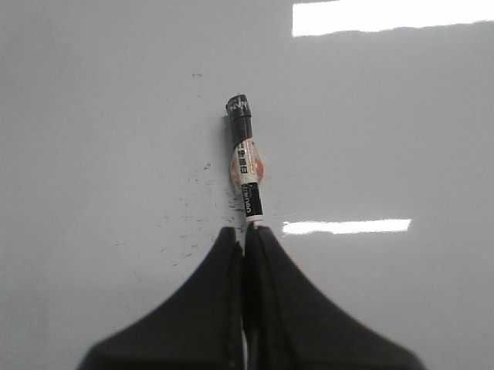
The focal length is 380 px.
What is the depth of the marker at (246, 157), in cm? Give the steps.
True span ≈ 10.7 cm
Endpoints: (242, 94), (250, 221)
Span in the image = √((250 - 242)² + (221 - 94)²) = 127 px
Distance = focal length · true span / span in the image = 380 · 10.7 / 127 = 32.0 cm
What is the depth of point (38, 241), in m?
0.34
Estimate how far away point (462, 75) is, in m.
0.36
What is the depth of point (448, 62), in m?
0.36
